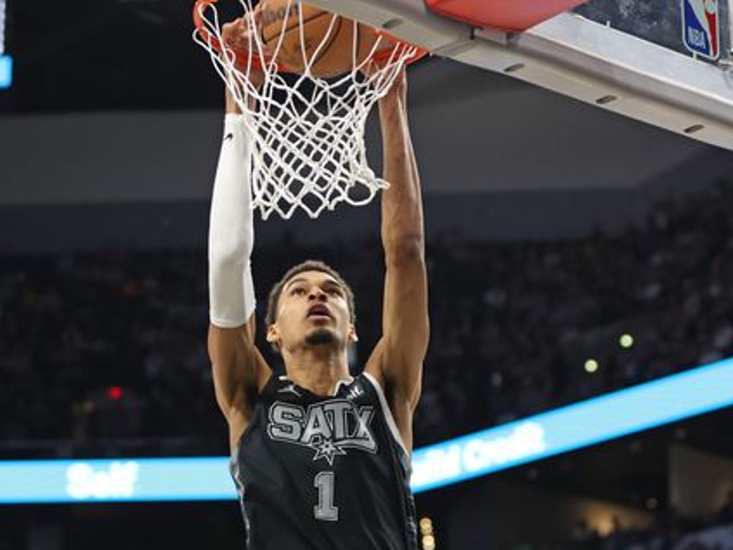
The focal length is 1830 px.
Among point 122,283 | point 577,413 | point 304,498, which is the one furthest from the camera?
point 122,283

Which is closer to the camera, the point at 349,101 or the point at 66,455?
the point at 349,101

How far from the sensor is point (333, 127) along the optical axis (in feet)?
15.3

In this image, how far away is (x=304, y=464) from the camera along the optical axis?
13.4ft

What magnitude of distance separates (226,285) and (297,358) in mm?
259

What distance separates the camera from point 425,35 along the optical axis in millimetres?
4075

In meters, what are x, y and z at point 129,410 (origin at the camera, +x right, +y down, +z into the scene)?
(-2.34, 1.33, 17.98)

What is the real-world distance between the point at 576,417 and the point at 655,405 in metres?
0.87

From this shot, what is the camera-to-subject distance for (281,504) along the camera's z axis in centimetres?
402

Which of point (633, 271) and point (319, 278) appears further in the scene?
point (633, 271)

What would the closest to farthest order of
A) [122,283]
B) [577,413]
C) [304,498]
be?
[304,498] → [577,413] → [122,283]

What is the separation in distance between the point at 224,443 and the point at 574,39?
44.6 feet

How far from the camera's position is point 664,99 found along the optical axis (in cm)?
431

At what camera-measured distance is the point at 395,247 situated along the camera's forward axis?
4391 millimetres

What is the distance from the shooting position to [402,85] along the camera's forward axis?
4.56m

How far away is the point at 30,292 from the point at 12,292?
0.19m

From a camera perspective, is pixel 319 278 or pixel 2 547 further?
pixel 2 547

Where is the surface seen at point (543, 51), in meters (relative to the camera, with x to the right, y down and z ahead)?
(0.40, -0.50, 4.15)

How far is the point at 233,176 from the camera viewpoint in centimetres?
424

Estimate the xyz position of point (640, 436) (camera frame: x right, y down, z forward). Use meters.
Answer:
(2.44, 1.44, 16.46)

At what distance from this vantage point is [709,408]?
1566 centimetres

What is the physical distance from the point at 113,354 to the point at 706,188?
6.37m

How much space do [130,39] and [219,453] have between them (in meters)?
4.68
